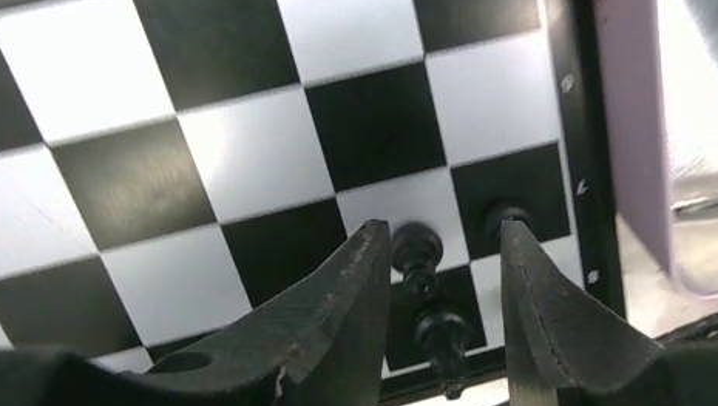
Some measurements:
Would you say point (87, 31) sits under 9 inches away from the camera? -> Yes
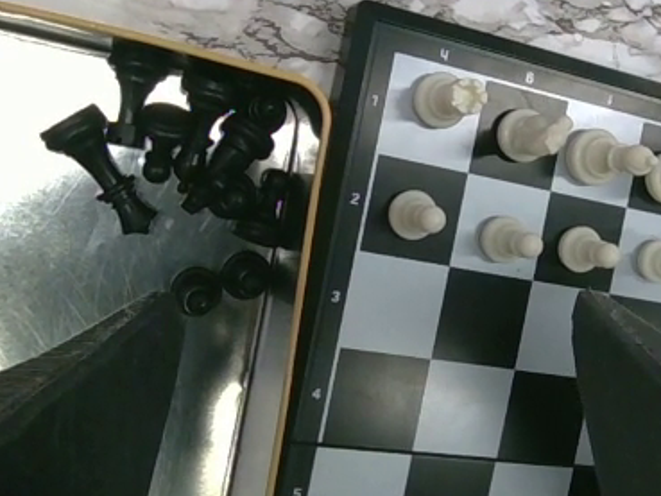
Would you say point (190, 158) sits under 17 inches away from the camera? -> Yes
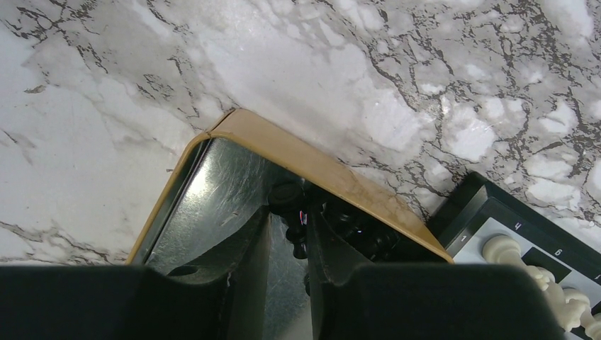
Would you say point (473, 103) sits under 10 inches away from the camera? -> Yes
